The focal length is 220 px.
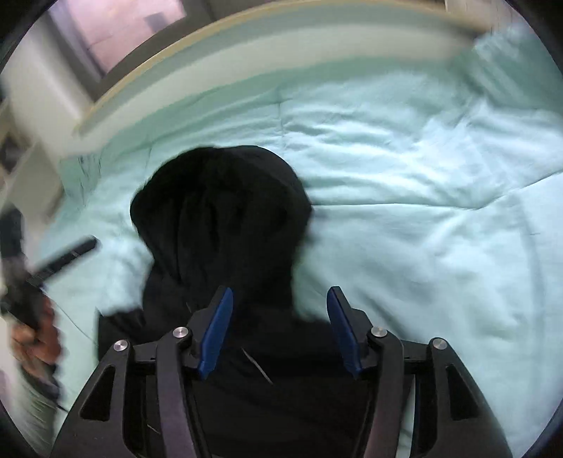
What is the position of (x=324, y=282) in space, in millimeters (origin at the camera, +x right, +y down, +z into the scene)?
(45, 46, 233)

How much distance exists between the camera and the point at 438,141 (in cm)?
24.1

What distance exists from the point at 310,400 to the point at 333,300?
14.0 centimetres

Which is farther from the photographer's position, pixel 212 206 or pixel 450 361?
pixel 212 206

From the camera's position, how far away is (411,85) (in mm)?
292

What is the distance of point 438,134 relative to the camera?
0.799ft

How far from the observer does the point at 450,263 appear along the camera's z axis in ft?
0.62

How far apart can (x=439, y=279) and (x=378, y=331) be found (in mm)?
179

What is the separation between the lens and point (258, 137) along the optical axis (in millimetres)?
340

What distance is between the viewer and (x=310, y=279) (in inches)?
9.41

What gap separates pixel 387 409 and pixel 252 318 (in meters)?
0.19

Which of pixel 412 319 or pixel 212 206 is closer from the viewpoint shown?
pixel 412 319

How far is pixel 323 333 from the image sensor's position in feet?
0.65

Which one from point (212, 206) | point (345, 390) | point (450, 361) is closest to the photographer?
point (450, 361)

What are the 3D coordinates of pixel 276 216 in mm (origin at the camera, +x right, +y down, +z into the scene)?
(-7, -25, 232)

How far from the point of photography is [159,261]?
26.8 centimetres

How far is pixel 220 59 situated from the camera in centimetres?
35.7

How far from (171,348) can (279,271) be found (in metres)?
0.18

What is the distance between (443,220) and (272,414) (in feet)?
0.94

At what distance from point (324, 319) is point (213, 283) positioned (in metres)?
0.13

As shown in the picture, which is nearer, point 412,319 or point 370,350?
point 370,350

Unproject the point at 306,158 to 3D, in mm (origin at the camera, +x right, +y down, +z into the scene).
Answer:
(34, -121, 303)

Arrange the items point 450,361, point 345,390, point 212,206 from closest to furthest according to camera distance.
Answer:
point 450,361, point 345,390, point 212,206
